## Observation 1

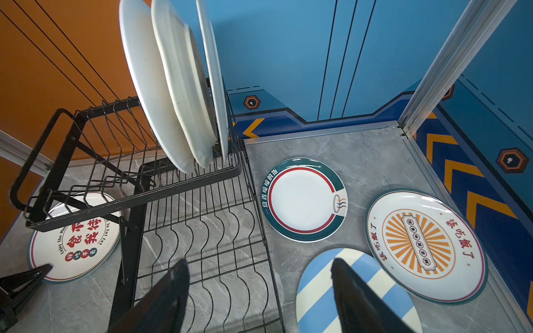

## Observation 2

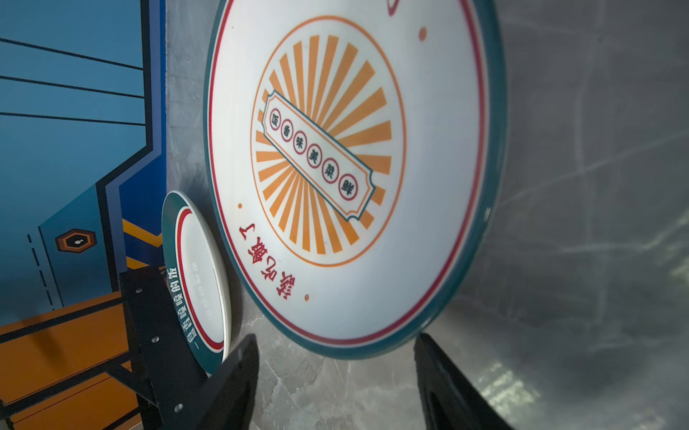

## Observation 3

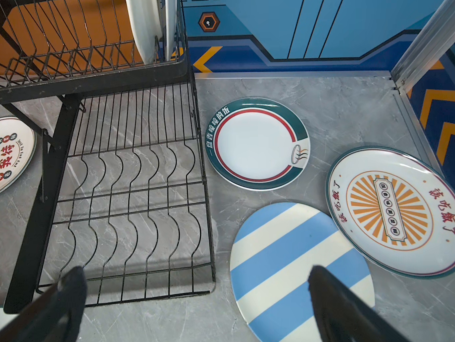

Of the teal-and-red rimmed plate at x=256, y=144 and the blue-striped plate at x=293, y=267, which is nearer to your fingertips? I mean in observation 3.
The blue-striped plate
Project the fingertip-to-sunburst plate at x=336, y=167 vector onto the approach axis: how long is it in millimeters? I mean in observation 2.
About 61 millimetres
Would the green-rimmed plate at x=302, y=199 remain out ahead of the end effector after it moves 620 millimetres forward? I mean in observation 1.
No
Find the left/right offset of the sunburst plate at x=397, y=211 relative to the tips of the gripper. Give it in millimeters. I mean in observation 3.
Right by 332 millimetres
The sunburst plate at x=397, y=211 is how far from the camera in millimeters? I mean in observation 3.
About 367 millimetres
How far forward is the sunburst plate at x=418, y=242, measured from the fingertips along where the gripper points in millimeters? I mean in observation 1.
About 201 millimetres
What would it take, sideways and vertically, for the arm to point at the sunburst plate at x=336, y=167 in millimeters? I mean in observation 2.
Right by 2 millimetres, then up by 48 millimetres
